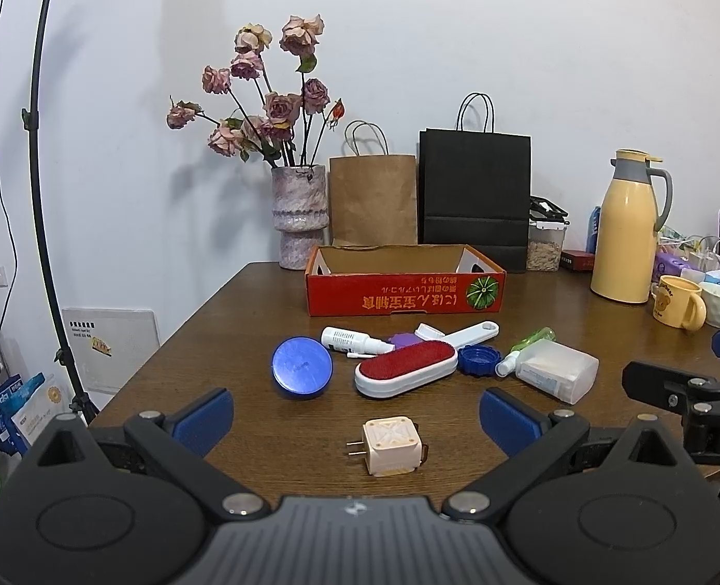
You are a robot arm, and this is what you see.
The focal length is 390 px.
Operator: For the log: distance between the white scoop near 469,334 and the wooden table near 235,323?
A: 35.7 centimeters
B: 228.0 centimeters
C: 122.8 centimeters
D: 66.2 centimeters
Robot: A
Operator: ok so the white scoop near 469,334 and the cream plug adapter near 393,447, which one is further away from the camera in this shot
A: the white scoop
B: the cream plug adapter
Robot: A
Operator: what depth is the yellow mug near 681,302 at
A: 51.7 centimeters
B: 94.5 centimeters
Robot: A
Operator: Guess how far the blue round lid near 301,366 is from the lens.
A: 40.2 centimeters
B: 119.5 centimeters
C: 206.0 centimeters
D: 69.3 centimeters
Robot: A
Operator: Identify whichever of the light stand near 36,183 and the red-and-white lint brush near 406,368 lies farther from the camera.
A: the light stand
B: the red-and-white lint brush
Robot: A
